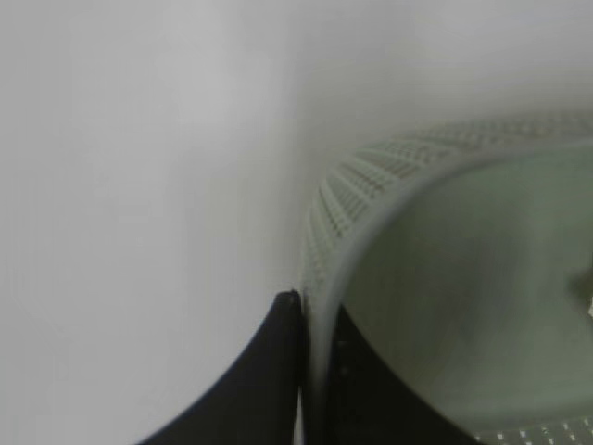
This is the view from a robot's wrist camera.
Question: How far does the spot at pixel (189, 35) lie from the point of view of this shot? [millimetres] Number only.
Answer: 186

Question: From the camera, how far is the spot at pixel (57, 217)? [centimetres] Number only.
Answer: 20.8

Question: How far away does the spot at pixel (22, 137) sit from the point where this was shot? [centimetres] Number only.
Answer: 19.5

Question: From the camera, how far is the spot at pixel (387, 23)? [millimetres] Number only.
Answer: 192

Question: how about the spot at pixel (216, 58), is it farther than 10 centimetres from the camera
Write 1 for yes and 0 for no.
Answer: 1

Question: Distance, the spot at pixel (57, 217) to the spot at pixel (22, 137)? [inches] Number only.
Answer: 1.5

